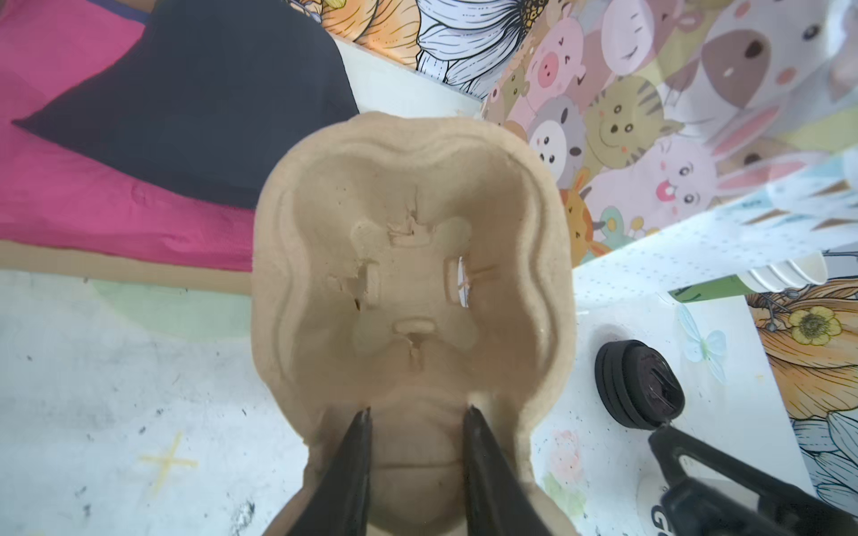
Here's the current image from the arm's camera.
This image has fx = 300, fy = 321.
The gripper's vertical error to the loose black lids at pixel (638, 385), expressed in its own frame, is 16.6 cm down.
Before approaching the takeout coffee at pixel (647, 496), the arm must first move 24.6 cm right and 26.9 cm down.
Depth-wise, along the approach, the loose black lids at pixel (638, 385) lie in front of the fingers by 16.2 cm.
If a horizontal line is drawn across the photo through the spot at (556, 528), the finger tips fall above it.
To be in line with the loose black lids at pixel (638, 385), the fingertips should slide 23.4 cm right.
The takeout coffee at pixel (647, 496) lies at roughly 32.1 cm from the camera.
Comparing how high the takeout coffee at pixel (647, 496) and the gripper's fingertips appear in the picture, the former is lower.
